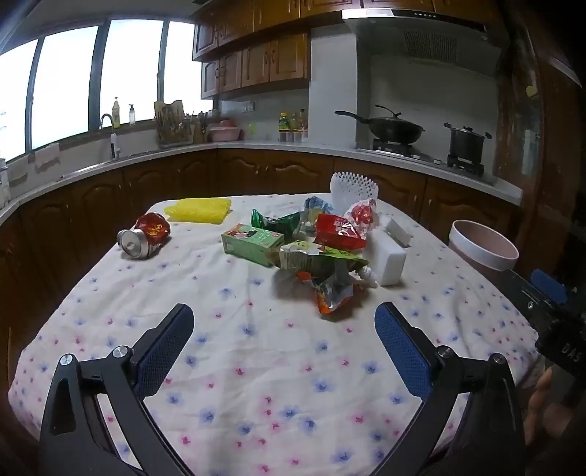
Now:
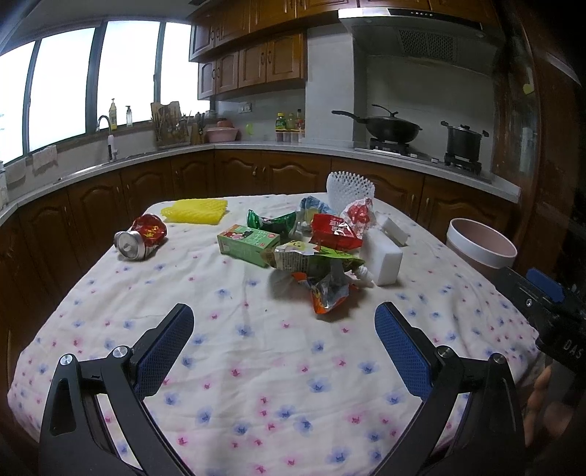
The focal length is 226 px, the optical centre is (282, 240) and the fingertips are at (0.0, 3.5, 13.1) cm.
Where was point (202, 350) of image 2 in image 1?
[205, 349]
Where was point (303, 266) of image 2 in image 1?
[308, 266]
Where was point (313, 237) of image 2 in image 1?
[317, 237]
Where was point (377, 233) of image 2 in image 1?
[380, 233]
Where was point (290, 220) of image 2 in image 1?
[294, 220]
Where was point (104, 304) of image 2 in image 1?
[106, 303]
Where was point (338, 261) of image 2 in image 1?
[342, 261]
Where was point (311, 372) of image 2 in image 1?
[315, 372]
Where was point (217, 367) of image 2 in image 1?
[220, 366]
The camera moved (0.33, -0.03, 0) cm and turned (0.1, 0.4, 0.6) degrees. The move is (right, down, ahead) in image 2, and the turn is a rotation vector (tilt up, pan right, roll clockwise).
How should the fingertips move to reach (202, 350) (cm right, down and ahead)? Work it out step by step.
In image 1: (205, 349)
Lens distortion: too large to triangulate
Depth ≈ 18.7 cm
Right of the camera ≈ -7.5 cm
Down from the camera ≈ 10.4 cm
From the fingertips = (right, down, depth) - fingertips = (-7.5, 10.4, 18.7) - (0.0, 3.5, 13.1) = (-7.5, 6.9, 5.6) cm
Between the fingers? no
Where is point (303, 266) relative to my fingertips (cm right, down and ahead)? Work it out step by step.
In image 1: (308, 266)
Lens distortion: small
With the camera's turn undone = (308, 266) rotated by (-0.1, -0.4, -0.6) degrees = (307, 266)
Shift in x = 307 - 303 = 4 px, too small to triangulate
Depth ≈ 26.0 cm
Right of the camera = (x - centre x) × depth / focal length = (303 - 282) × 26.0 / 226 = 2.4 cm
Down from the camera = (y - centre y) × depth / focal length = (266 - 240) × 26.0 / 226 = 3.0 cm
From the fingertips = (right, down, depth) - fingertips = (2.4, 3.0, 26.0) - (0.0, 3.5, 13.1) = (2.4, -0.5, 12.9) cm
Between the fingers? no
